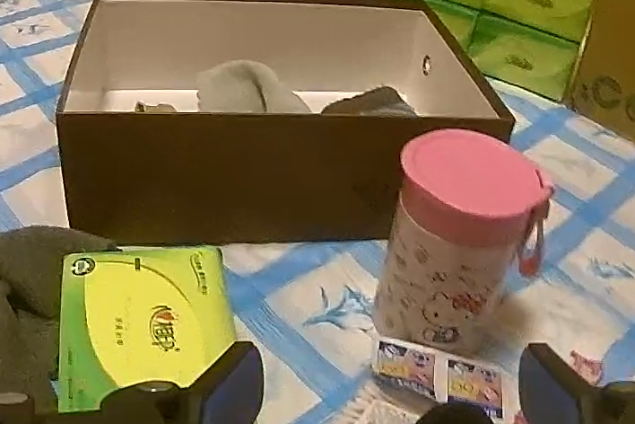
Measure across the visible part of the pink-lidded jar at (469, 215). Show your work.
True size ~ 14.9 cm
Edges: (446, 351), (483, 134)
Size in pixels = sqrt((483 - 446)**2 + (351 - 134)**2) = 220 px
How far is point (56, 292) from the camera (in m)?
0.410
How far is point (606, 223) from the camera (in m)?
0.631
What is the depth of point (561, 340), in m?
0.493
